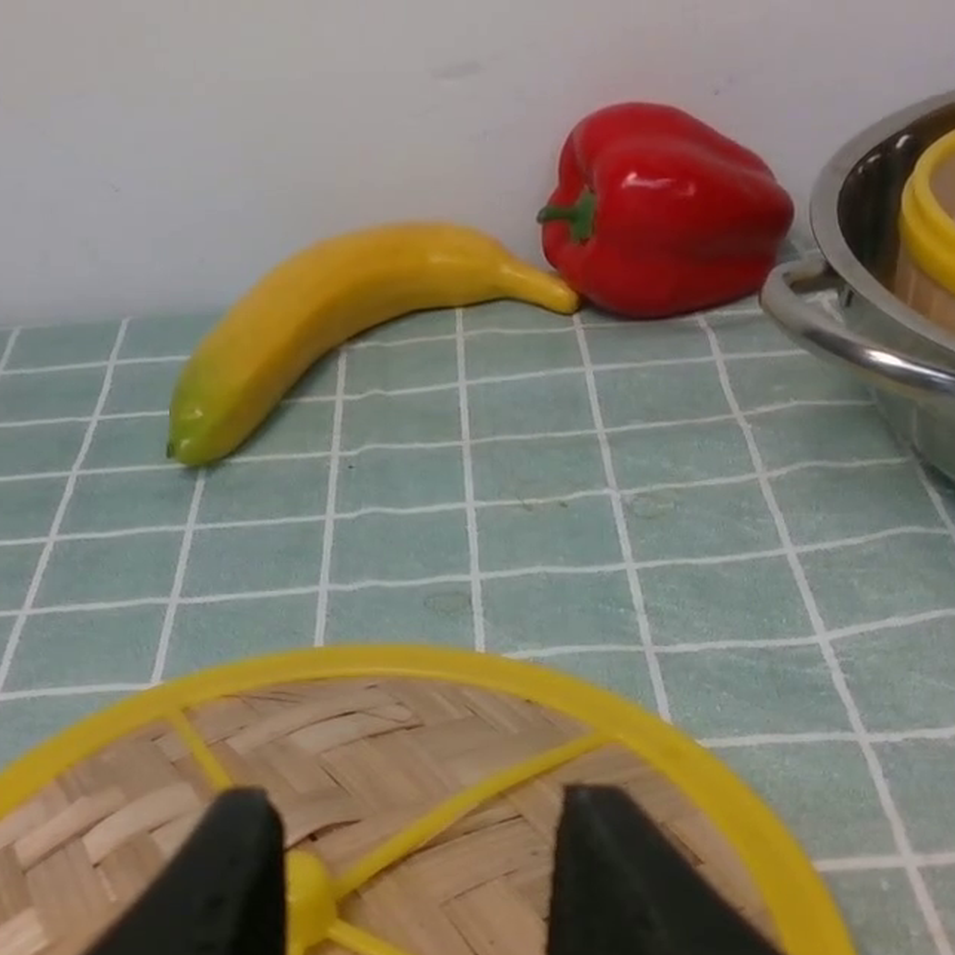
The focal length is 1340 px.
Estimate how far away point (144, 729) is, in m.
0.340
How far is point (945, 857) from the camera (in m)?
0.309
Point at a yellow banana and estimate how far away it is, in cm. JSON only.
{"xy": [339, 321], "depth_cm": 52.6}
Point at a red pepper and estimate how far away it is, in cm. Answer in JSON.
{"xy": [658, 208], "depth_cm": 49.3}
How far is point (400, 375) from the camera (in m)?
0.518
